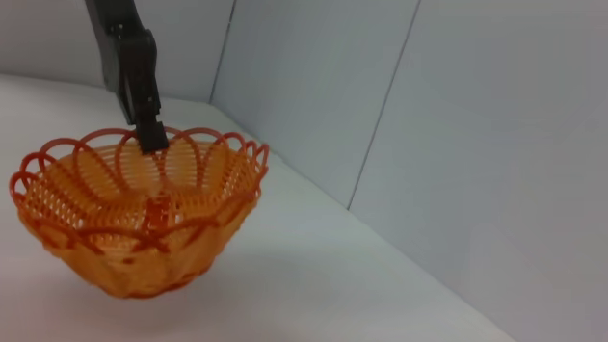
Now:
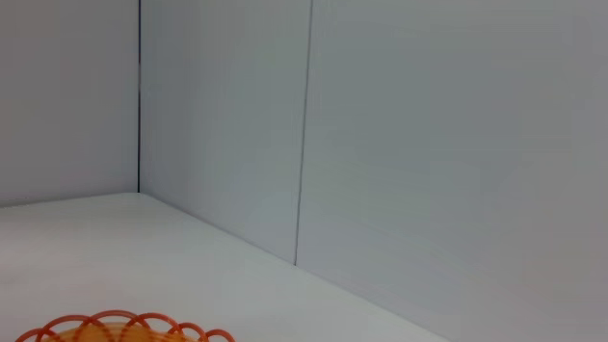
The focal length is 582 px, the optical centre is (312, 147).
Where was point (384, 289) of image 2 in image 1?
[433, 253]
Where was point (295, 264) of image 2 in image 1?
[347, 208]
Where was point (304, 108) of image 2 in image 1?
[397, 58]
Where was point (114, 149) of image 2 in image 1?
[197, 57]
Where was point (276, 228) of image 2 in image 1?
[337, 170]
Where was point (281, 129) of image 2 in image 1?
[369, 74]
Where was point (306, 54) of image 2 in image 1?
[415, 4]
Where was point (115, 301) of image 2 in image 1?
hidden
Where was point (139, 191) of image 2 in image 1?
[210, 102]
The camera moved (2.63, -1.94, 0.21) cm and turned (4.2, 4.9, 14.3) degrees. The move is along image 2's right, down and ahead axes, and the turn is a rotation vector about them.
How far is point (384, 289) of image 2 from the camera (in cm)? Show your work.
Match in image 1: (433, 253)
Lens distortion: small
With the camera's turn undone = (433, 253) rotated by (-4.2, -4.9, -14.3) degrees = (411, 268)
Disparity in x = 411 - 384 = 27 px
Pixels from centre = 411 - 312 = 99 px
Depth = (focal length * move right - pixels from centre * move ahead) / disparity = (582 * 2.63 - 99 * 0.21) / 27 = (1530.66 - 20.79) / 27 = 1509.87 / 27 = 55.9 cm
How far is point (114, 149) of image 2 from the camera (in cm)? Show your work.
Match in image 1: (197, 57)
Lens distortion: small
With the camera's turn undone = (197, 57) rotated by (-4.2, -4.9, -14.3) degrees = (132, 136)
Disparity in x = 132 - 114 = 18 px
Pixels from centre = 132 - 312 = -180 px
Depth = (focal length * move right - pixels from centre * move ahead) / disparity = (582 * 2.63 - (-180) * 0.21) / 18 = (1530.66 - (-37.8)) / 18 = 1568.46 / 18 = 87.1 cm
